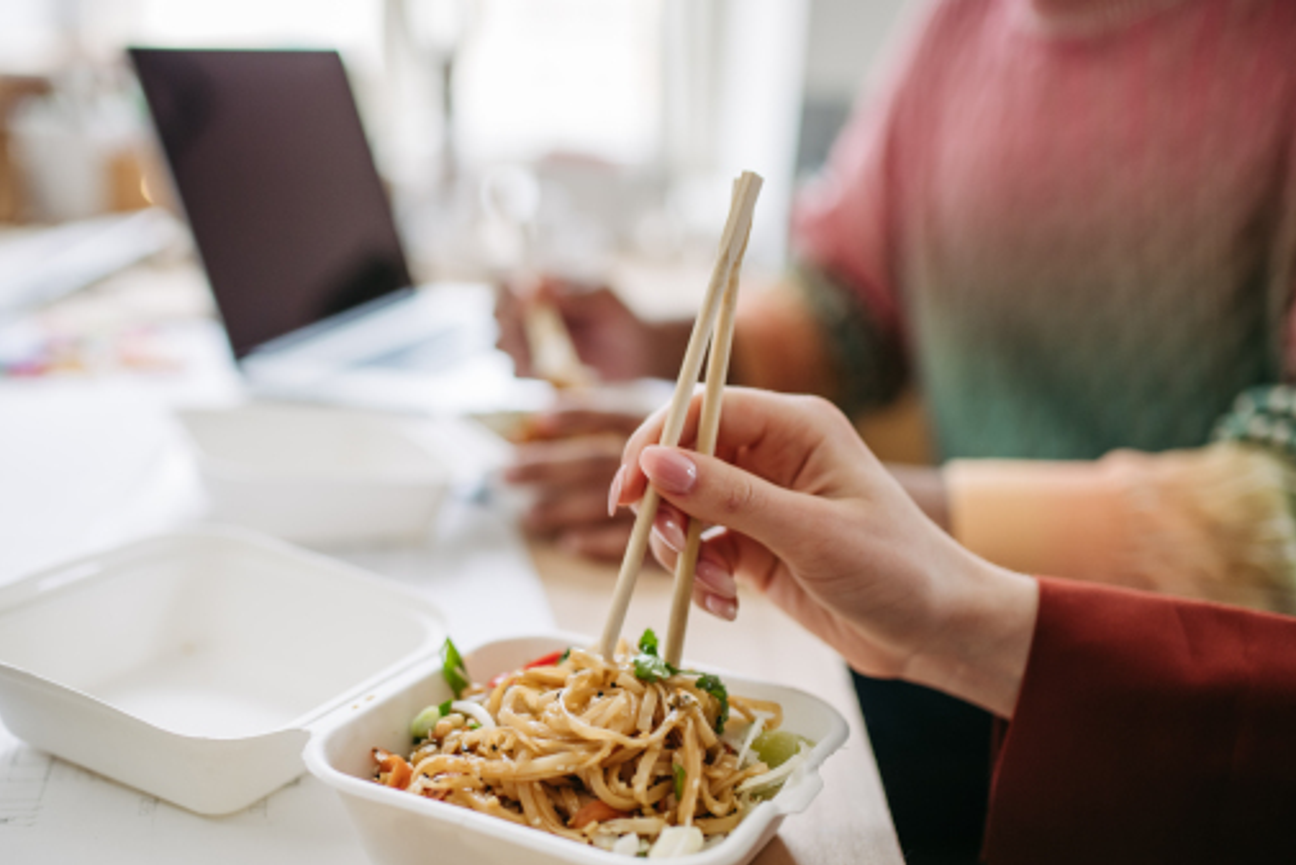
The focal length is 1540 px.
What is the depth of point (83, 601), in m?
0.59
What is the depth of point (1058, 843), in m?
0.53
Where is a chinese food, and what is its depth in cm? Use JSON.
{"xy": [599, 750], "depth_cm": 48.6}
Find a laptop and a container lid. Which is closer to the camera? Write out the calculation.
Laptop: at (296, 219), depth ≈ 92.5 cm
Container lid: at (204, 630), depth ≈ 62.4 cm
Depths: 62.4 < 92.5
Closer to the camera: container lid
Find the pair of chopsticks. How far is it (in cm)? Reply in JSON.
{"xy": [673, 424], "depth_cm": 50.8}
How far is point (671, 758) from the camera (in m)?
0.49
